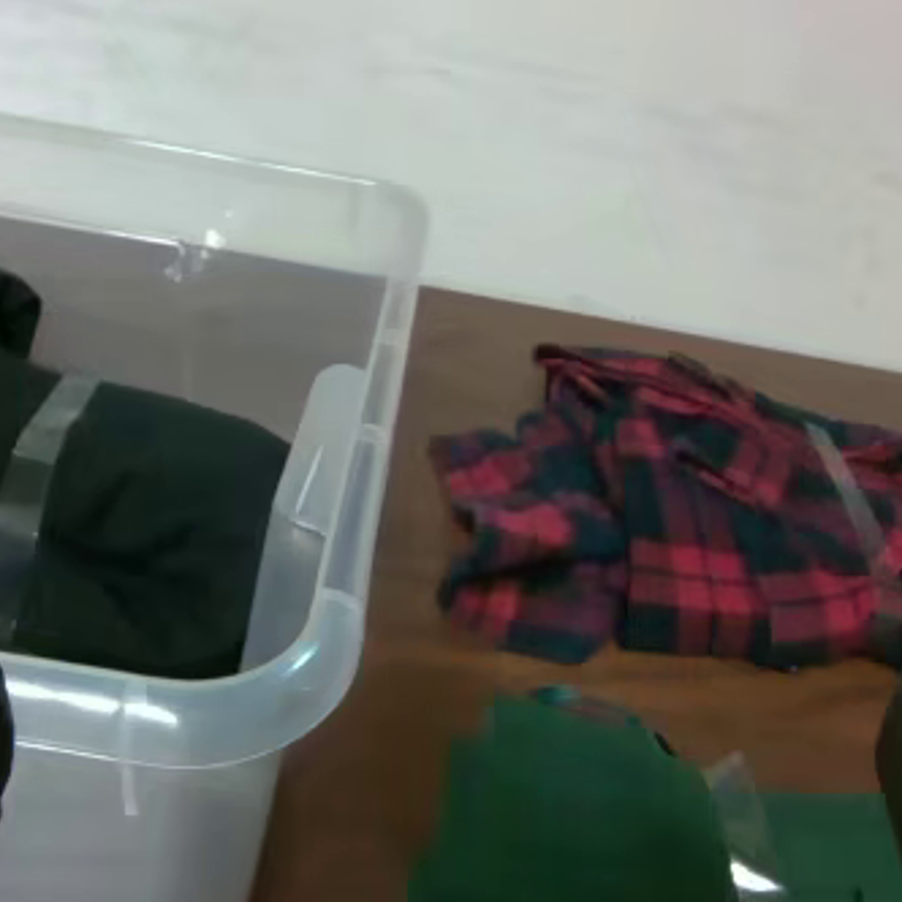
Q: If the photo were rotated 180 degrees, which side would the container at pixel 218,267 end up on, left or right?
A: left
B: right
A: B: right
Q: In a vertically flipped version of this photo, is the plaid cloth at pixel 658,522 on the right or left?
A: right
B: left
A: A: right
